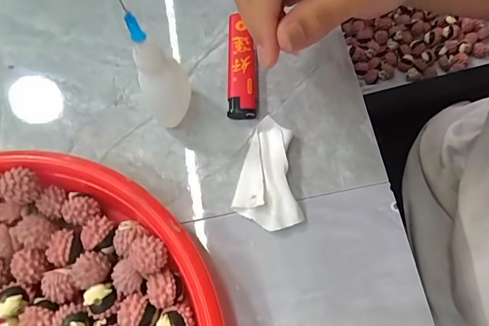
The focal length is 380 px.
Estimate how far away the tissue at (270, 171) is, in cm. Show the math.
Edges: (267, 115), (283, 229)
Actual size ~ 7.2 cm
Size in the image = sqrt((283 - 267)**2 + (229 - 115)**2) = 115 px
Depth = focal length * actual size / size in the image = 380 * 7.2 / 115 = 23.8 cm
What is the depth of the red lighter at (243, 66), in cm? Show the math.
Edges: (238, 13), (238, 120)
Actual size ~ 7.3 cm
Size in the image = 120 - 13 = 107 px
Depth = focal length * actual size / size in the image = 380 * 7.3 / 107 = 25.9 cm
